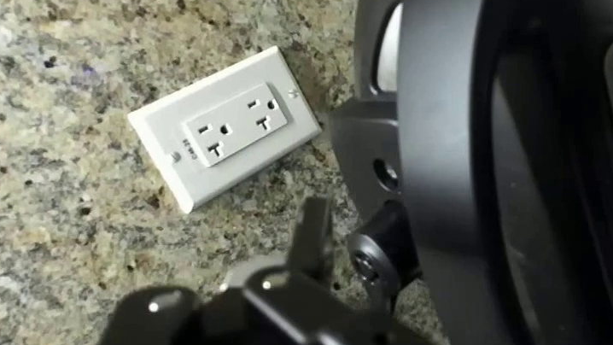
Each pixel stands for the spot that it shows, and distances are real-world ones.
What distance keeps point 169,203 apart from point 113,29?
11.6cm

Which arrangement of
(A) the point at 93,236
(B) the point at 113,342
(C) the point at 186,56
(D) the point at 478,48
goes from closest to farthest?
1. (B) the point at 113,342
2. (D) the point at 478,48
3. (A) the point at 93,236
4. (C) the point at 186,56

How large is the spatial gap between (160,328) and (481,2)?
0.10 metres

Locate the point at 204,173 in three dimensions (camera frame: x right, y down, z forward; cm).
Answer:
(-6.5, 0.1, 41.8)

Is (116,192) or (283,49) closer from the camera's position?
(116,192)

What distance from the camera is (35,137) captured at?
0.38m

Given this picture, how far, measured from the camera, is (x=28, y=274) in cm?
37.3

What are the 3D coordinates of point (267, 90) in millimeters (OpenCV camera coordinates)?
(-27, -58, 449)

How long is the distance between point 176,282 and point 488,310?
0.941ft

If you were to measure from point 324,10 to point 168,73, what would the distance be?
139 millimetres

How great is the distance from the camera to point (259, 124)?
0.44 meters

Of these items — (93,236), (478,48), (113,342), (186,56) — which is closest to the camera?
(113,342)

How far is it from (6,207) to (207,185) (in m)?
0.11

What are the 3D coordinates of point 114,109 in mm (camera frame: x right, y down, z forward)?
(-118, -39, 408)

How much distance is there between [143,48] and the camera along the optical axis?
42.2cm

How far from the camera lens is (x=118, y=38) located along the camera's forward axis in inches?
16.34

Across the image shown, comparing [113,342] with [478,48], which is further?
[478,48]

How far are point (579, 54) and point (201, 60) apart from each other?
0.32 meters

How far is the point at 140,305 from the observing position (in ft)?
0.37

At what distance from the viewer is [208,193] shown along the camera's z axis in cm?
41.8

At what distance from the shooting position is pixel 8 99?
0.38 meters

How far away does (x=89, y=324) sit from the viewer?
38.4cm
